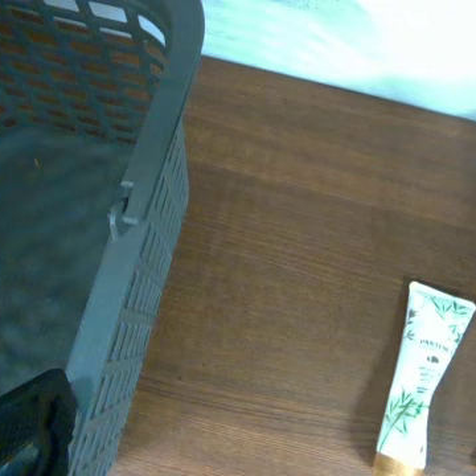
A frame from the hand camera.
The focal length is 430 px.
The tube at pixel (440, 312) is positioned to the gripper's right.
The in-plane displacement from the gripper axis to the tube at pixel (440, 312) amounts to 171 mm to the right and 215 mm down.
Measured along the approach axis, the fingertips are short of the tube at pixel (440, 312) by 329 mm.
